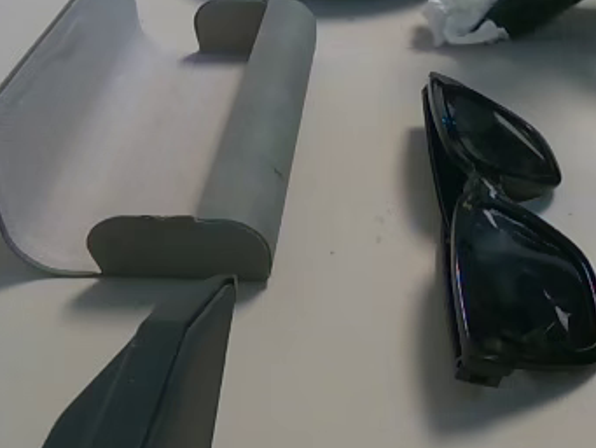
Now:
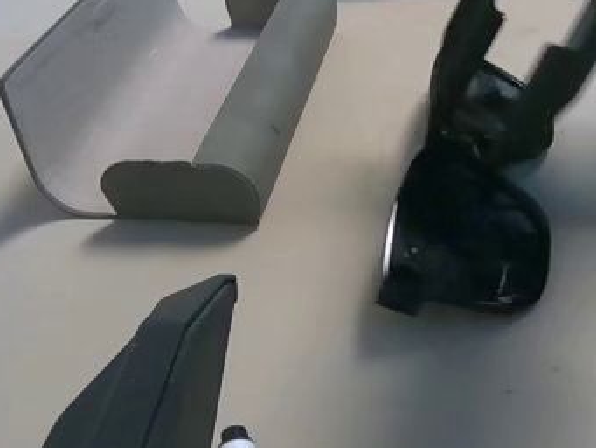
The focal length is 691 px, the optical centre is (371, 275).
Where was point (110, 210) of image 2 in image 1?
[95, 268]
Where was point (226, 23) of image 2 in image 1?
[194, 48]
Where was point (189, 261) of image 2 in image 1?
hidden
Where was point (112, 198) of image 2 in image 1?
[98, 255]
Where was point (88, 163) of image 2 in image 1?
[60, 214]
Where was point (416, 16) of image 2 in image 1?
[398, 41]
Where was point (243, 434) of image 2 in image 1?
out of view
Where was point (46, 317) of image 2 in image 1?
[34, 401]
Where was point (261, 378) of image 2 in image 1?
out of view
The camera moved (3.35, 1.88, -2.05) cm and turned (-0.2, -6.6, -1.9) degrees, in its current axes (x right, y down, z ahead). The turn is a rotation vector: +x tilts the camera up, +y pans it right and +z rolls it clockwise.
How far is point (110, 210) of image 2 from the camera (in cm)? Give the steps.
Match in image 1: (95, 268)
Lens distortion: small
Without the rotation = (95, 268) rotated by (0.2, 6.6, 1.9) degrees = (184, 258)
Parallax in x = 184 - 110 = 74 px
Pixels from centre = 184 - 371 = -187 px
Depth = (focal length * move right - pixels from centre * move ahead) / parallax = (691 * 3.35 - (-187) * (-2.05)) / 74 = (2314.85 - 383.35) / 74 = 1931.5 / 74 = 26.1 cm
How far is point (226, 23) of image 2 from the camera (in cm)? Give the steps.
Match in image 1: (194, 48)
Lens distortion: small
Without the rotation = (194, 48) rotated by (0.2, 6.6, 1.9) degrees = (284, 46)
Parallax in x = 284 - 226 = 58 px
Pixels from centre = 284 - 371 = -87 px
Depth = (focal length * move right - pixels from centre * move ahead) / parallax = (691 * 3.35 - (-87) * (-2.05)) / 58 = (2314.85 - 178.35) / 58 = 2136.5 / 58 = 36.8 cm
